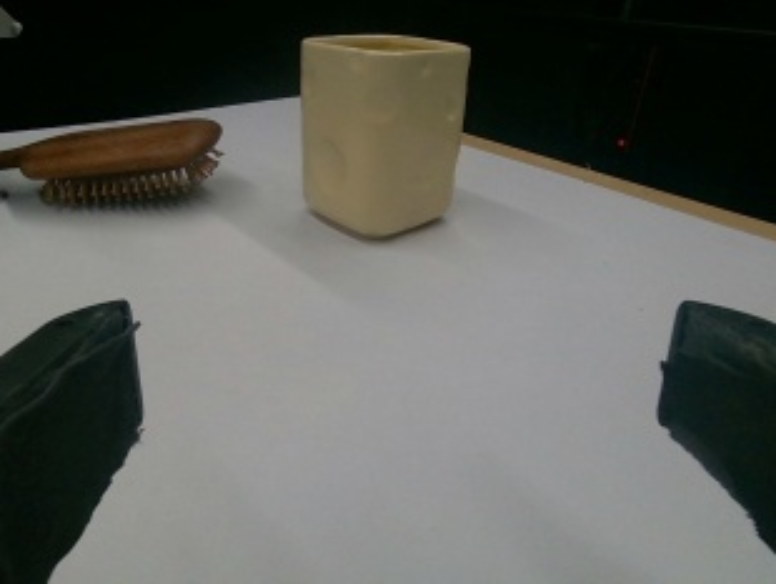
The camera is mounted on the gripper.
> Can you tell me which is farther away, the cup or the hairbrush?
the hairbrush
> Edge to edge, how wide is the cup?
0.099 metres
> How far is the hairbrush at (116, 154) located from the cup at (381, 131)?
0.183 metres
